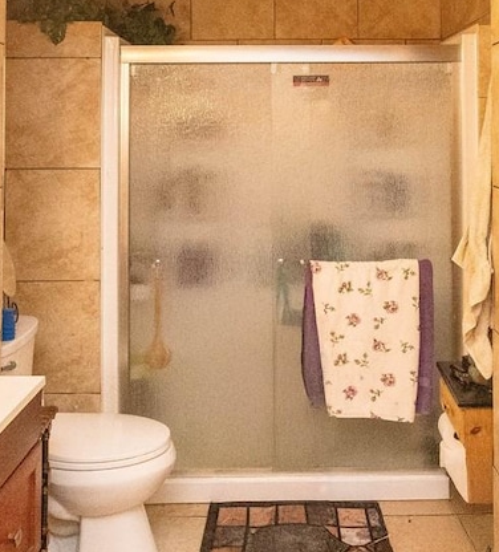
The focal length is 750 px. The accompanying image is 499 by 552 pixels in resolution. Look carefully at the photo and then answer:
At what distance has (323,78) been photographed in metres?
2.86

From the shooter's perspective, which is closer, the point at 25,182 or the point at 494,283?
the point at 494,283

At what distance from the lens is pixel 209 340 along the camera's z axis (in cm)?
298

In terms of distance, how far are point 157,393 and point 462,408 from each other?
46.7 inches

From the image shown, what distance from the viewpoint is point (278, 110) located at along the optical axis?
9.44 feet

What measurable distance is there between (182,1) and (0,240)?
6.33ft

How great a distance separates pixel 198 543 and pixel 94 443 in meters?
0.61

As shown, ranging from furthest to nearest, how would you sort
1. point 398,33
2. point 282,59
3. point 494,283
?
point 398,33 > point 282,59 > point 494,283

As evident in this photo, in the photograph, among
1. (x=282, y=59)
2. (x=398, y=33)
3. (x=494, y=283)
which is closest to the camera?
(x=494, y=283)

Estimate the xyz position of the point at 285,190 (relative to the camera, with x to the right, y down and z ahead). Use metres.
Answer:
(0.14, -0.33, 2.91)

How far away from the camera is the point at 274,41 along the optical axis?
3.60 metres

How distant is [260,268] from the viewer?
295 cm

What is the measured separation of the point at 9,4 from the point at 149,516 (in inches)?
78.9

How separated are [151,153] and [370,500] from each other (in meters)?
1.60

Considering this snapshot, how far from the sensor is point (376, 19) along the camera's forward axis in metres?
3.61

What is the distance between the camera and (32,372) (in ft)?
9.28

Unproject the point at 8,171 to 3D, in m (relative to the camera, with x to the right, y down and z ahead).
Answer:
(-0.93, -0.40, 2.90)

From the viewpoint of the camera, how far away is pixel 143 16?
3284 mm

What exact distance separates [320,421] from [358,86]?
1318 millimetres

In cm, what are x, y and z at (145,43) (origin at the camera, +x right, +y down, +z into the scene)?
(-45, -102, 325)

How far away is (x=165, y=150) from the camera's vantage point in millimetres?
2904

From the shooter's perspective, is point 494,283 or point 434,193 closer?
point 494,283
